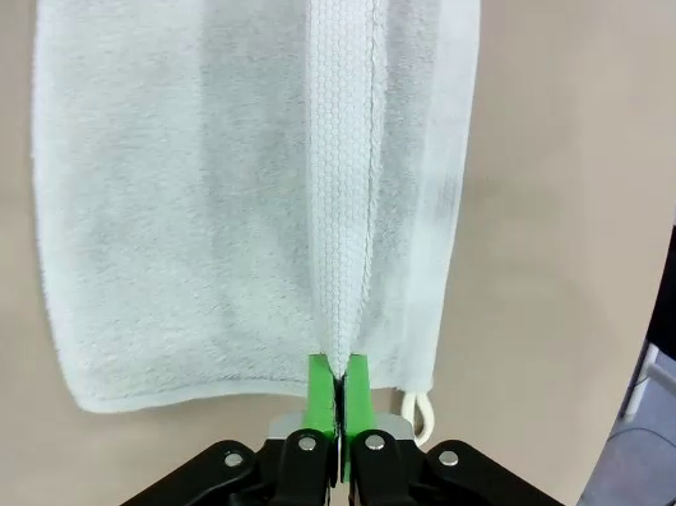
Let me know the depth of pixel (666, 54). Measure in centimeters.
19.5

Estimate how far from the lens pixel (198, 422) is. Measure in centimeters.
20.0

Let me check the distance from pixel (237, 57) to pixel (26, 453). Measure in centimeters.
22.1

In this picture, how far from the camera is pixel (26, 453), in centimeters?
18.8

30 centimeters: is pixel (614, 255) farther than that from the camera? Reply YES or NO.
NO

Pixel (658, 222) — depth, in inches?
8.8

